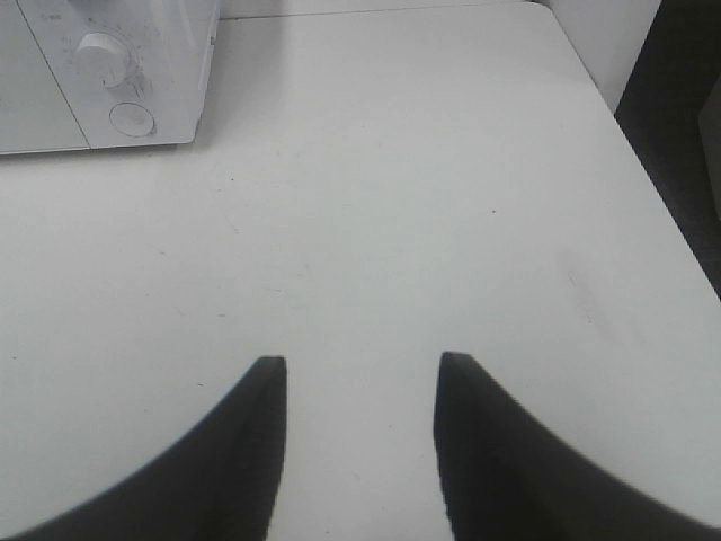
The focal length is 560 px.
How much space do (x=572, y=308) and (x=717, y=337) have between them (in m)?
0.099

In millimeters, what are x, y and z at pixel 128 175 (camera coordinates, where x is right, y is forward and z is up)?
(-211, 517, 69)

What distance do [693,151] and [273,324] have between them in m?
1.696

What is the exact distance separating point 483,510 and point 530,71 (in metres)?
0.605

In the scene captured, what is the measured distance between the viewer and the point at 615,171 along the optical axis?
0.517m

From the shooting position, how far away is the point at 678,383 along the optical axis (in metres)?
0.385

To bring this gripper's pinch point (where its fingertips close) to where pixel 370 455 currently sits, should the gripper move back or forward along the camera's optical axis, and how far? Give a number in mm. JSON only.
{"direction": "forward", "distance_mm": 235}

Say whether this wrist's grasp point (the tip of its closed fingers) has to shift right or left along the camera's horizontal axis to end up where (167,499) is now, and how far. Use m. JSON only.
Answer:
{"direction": "left", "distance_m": 0.023}

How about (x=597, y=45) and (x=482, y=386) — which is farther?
(x=597, y=45)

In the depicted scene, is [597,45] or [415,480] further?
[597,45]

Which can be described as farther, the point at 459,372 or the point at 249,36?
the point at 249,36

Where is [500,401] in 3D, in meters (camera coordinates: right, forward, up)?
(0.024, 0.096, -0.026)

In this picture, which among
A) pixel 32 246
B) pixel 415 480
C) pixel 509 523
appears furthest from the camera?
pixel 32 246

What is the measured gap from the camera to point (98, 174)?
51.7 centimetres

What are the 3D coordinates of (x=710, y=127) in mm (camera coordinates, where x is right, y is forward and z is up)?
(1045, 1702, 368)

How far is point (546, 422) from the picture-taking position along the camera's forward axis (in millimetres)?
369

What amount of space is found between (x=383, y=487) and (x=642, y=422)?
0.173 meters

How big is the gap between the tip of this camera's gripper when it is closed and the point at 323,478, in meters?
0.253

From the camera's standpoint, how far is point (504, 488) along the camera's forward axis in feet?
0.252

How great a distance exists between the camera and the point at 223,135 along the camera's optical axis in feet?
1.809

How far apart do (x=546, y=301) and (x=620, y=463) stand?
0.122m

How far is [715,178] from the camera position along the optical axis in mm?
1591

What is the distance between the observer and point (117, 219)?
48.3 cm

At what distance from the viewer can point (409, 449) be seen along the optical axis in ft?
1.174

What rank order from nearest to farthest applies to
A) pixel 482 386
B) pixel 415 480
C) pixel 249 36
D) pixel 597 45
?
1. pixel 482 386
2. pixel 415 480
3. pixel 597 45
4. pixel 249 36

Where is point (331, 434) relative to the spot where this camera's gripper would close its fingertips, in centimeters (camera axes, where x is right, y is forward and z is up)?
(-1.9, 24.4, -8.7)

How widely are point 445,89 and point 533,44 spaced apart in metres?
0.138
